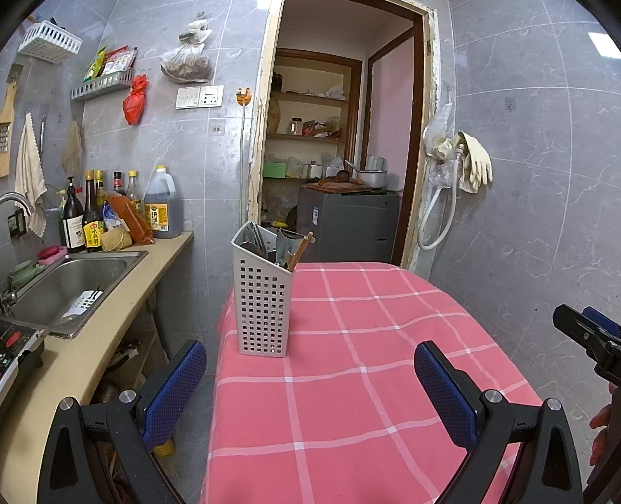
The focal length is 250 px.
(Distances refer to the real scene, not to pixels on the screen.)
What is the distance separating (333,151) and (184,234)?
1748mm

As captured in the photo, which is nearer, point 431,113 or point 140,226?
point 140,226

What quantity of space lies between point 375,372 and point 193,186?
826mm

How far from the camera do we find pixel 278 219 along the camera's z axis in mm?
2162

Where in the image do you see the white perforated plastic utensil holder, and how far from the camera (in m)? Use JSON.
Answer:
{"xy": [262, 308], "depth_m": 0.311}

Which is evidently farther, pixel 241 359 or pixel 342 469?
pixel 241 359

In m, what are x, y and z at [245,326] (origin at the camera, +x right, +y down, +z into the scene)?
(-0.087, 0.099, 0.321)

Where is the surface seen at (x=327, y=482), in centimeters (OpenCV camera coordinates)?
(1.6, 20.7, 15.8)

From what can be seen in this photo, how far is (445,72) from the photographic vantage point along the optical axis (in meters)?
0.821

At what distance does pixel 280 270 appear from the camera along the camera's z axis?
0.291 metres

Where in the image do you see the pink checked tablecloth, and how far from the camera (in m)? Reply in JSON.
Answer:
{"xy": [356, 394], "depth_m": 0.271}

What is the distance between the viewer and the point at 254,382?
0.286 meters

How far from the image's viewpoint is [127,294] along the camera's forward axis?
0.421 m

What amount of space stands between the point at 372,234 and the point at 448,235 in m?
0.511

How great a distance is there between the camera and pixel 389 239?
4.926 ft

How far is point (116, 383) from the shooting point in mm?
535

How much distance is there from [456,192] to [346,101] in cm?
156.2

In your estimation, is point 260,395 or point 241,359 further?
point 241,359

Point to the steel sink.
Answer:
(73, 285)

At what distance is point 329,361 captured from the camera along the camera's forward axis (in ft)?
1.106
